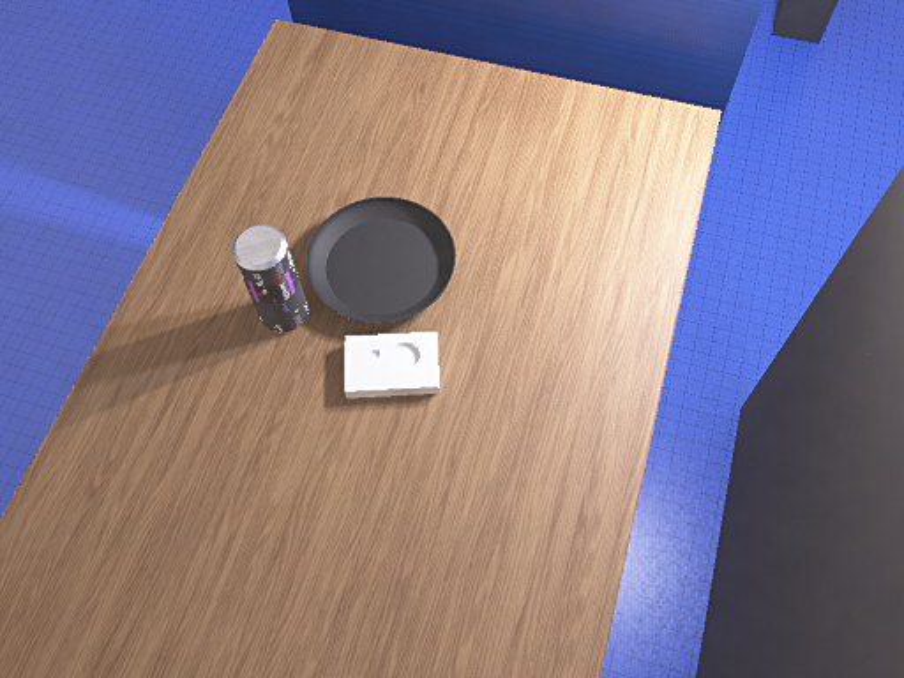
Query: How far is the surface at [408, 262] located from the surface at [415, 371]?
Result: Around 14.4 centimetres.
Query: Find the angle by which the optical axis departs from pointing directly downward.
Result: Around 28 degrees.
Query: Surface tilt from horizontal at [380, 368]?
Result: Around 2 degrees.
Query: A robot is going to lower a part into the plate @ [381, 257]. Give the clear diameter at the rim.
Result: Around 16.3 centimetres.
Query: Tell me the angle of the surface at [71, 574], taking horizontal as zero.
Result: Around 0 degrees.
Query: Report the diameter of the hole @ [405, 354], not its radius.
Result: Around 3.2 centimetres.
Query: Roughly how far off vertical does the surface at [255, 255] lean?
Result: Around 89 degrees.
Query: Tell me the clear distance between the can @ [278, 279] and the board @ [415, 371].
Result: Around 5.4 centimetres.
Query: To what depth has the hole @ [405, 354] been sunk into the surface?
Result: Around 0.5 centimetres.
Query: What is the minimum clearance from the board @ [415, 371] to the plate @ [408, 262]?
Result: Around 1.3 centimetres.
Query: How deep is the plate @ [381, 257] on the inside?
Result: Around 1.7 centimetres.
